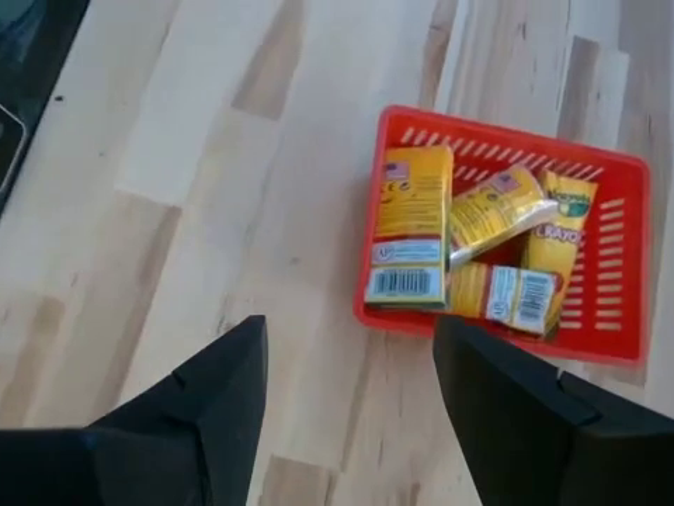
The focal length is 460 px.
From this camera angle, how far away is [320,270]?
10.67 inches

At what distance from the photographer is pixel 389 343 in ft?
0.891

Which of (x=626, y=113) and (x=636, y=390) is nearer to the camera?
(x=636, y=390)

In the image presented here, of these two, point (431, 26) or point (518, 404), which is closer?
point (518, 404)

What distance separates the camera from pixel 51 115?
257mm

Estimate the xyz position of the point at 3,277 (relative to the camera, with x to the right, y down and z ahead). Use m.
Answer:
(-0.183, 0.014, 0.239)

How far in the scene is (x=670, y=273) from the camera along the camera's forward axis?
1.021ft

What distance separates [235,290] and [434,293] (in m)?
0.116

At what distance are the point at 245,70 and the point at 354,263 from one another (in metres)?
0.139

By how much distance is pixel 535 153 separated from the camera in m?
0.252

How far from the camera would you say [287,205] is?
27.4 cm

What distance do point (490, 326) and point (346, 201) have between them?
11.0 centimetres

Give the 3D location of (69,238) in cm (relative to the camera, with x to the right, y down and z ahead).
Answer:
(-15.1, -0.8, 24.9)

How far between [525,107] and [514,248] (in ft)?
0.349

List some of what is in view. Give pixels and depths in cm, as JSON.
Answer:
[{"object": "packets", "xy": [410, 229], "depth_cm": 22.4}]

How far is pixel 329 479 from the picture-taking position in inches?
9.96

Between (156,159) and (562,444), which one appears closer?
(562,444)

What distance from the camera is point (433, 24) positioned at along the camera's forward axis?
0.311 m
